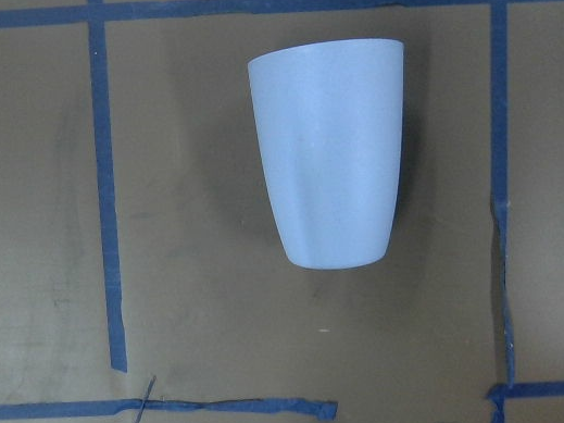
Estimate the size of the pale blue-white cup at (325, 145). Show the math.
True size ≈ 10.5 cm
Endpoints: (325, 42), (325, 268)
Size in pixels = 268 - 42 = 226 px
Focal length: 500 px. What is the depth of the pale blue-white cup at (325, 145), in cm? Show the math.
Depth = focal length * true size / size in pixels = 500 * 10.5 / 226 = 23.2 cm
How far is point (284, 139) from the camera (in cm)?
24.5
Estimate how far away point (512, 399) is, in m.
0.320
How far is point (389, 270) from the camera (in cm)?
31.2
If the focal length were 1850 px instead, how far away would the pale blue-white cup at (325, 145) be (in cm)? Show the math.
Depth = focal length * true size / size in pixels = 1850 * 10.5 / 226 = 86.0 cm
